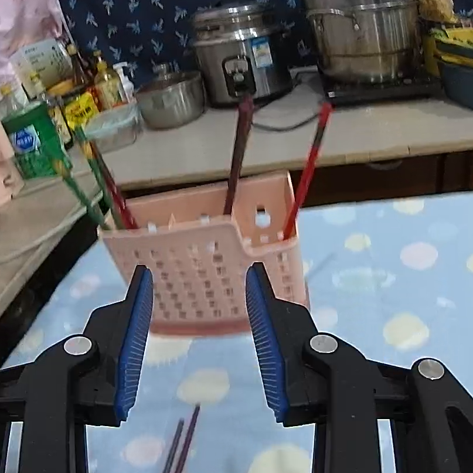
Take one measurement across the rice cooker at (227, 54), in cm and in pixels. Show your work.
Actual size ~ 22.3 cm
Opposite edges: (196, 60), (283, 46)
Apparent size = sqrt((283 - 196)**2 + (60 - 46)**2) = 88 px
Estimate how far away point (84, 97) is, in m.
1.01
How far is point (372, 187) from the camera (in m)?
0.69
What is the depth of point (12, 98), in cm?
96.6
